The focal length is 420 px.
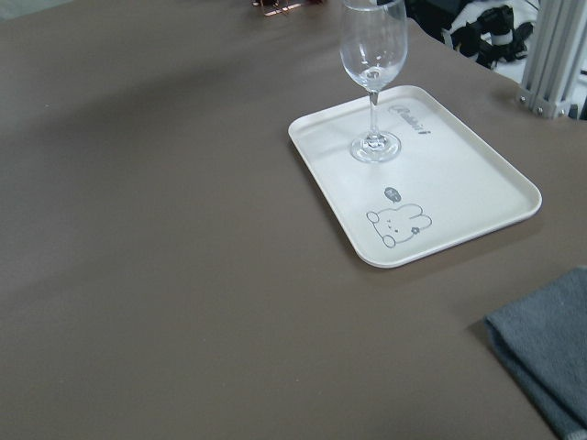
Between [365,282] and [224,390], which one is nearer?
[224,390]

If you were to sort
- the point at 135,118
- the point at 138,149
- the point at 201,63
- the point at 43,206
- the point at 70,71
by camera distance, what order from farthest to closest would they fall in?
the point at 70,71, the point at 201,63, the point at 135,118, the point at 138,149, the point at 43,206

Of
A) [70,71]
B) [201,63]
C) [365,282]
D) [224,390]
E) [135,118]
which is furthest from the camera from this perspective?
[70,71]

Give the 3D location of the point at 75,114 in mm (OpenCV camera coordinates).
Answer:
(-411, -197, 796)

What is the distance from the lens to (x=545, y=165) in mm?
521

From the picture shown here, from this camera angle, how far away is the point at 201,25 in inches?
39.71

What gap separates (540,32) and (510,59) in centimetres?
37.0

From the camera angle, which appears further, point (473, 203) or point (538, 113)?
point (538, 113)

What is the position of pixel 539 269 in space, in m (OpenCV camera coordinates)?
(0.245, 0.051, 0.423)

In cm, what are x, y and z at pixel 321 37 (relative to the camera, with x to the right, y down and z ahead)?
(5.5, -37.1, 86.7)

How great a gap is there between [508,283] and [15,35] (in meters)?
1.370

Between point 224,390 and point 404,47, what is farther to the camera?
point 404,47

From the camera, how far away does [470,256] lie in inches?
17.57

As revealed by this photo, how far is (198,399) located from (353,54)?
391mm

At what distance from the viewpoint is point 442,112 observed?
62.0 cm

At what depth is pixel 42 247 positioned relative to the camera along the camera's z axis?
554 mm

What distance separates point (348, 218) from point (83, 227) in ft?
1.160

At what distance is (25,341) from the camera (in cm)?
45.4

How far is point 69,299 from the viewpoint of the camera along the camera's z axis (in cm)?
48.7

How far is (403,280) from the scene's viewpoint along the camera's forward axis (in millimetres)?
438

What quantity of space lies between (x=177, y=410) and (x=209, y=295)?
0.395ft

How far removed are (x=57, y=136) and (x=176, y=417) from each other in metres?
0.586

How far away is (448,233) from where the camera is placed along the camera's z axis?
0.471 metres
